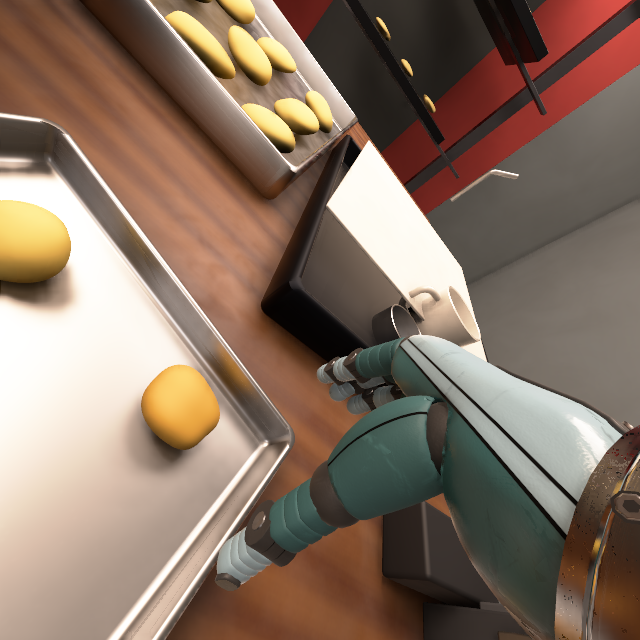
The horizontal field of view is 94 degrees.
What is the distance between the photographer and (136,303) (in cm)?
19.5

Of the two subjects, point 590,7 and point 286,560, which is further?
point 590,7

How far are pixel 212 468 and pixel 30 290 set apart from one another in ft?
0.465

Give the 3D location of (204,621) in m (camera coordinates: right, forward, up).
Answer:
(-0.060, 0.152, -0.155)

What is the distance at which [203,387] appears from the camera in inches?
6.75

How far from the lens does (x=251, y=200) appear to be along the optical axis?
0.351 m

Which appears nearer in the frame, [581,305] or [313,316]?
[313,316]

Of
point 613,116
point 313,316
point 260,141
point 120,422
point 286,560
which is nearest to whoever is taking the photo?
point 286,560

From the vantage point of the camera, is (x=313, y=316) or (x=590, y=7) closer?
(x=313, y=316)

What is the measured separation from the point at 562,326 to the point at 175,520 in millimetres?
1931

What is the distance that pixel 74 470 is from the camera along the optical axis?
13.9 centimetres

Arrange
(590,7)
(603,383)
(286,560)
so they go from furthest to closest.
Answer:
1. (590,7)
2. (603,383)
3. (286,560)

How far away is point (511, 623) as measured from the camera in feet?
0.713

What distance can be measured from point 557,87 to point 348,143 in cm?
174.1

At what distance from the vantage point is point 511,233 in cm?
203.7

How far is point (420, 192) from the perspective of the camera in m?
2.009

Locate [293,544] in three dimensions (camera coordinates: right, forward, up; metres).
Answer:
(-0.008, 0.091, -0.069)

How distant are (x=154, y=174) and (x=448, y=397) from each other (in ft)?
0.976

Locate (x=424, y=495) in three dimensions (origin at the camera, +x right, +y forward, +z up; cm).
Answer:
(2.6, 7.3, -4.4)

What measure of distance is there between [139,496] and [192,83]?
0.374m

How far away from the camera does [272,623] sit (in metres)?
0.173

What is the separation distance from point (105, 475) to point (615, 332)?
1.880 metres

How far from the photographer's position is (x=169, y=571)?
0.147 metres
